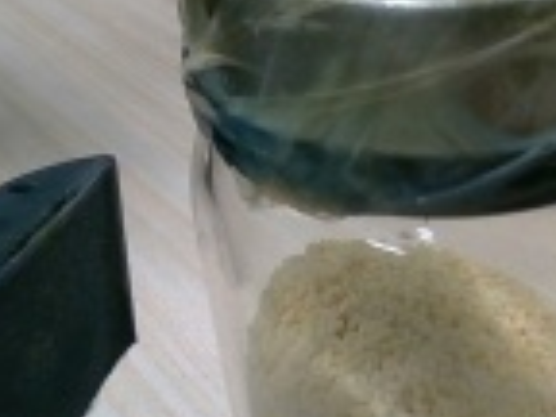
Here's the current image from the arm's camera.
The camera is separated from the spot at x=515, y=75 by 6.4 cm.
From the lens, the spot at x=341, y=94 is about 6.9 cm away.
The z-distance from the camera to the spot at x=380, y=98 is 6.7 cm.
From where the picture was taken, the spot at x=461, y=322 is about 8.1 cm away.
A string stretched from the spot at x=449, y=283 to the spot at x=554, y=183 would measure 1.4 cm.
Judging by eye, the spot at x=530, y=1 is 6.1 cm from the camera.
